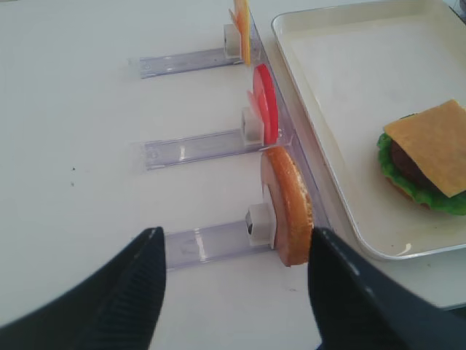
What is the current distance between the fingertips and the cheese at (431, 135)? Give it in meters. Leave out the unit. Answer: 0.288
